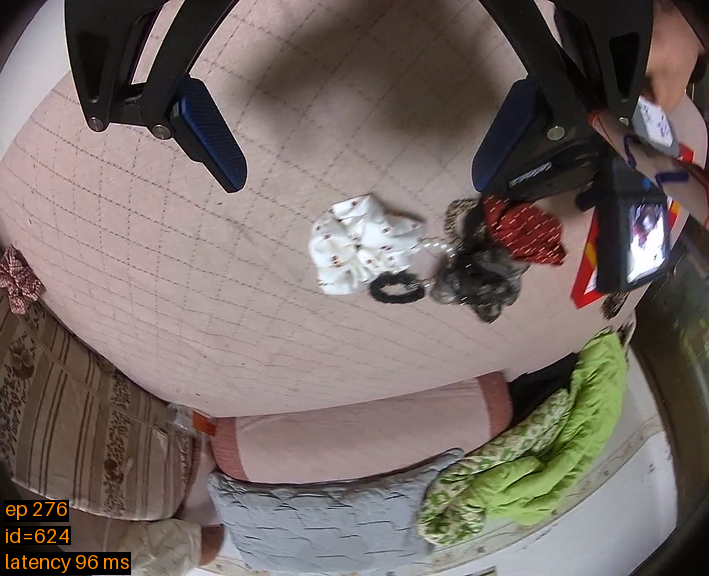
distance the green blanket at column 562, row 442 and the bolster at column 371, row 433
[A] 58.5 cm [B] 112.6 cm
[A] 58.5 cm

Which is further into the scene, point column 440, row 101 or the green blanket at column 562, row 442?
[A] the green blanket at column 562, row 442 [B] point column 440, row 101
[A] the green blanket at column 562, row 442

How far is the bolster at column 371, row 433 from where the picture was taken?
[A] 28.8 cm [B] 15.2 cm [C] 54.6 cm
[C] 54.6 cm

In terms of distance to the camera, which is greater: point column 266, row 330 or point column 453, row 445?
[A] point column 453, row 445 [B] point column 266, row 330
[A] point column 453, row 445

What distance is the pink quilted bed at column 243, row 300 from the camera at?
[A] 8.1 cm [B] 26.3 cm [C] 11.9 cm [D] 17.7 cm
[B] 26.3 cm

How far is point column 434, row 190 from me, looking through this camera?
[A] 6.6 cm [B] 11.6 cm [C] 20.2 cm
[C] 20.2 cm

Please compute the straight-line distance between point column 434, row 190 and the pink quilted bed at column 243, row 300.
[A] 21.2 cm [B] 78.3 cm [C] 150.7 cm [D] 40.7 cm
[A] 21.2 cm

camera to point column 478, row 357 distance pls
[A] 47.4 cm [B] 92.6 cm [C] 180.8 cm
[A] 47.4 cm

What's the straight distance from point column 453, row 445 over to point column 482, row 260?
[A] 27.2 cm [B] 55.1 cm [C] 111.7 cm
[B] 55.1 cm

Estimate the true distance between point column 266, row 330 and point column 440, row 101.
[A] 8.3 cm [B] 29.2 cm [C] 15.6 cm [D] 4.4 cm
[B] 29.2 cm

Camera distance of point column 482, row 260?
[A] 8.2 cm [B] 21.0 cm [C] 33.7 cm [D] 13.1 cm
[B] 21.0 cm

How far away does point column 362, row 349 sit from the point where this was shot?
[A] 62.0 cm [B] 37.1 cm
[B] 37.1 cm

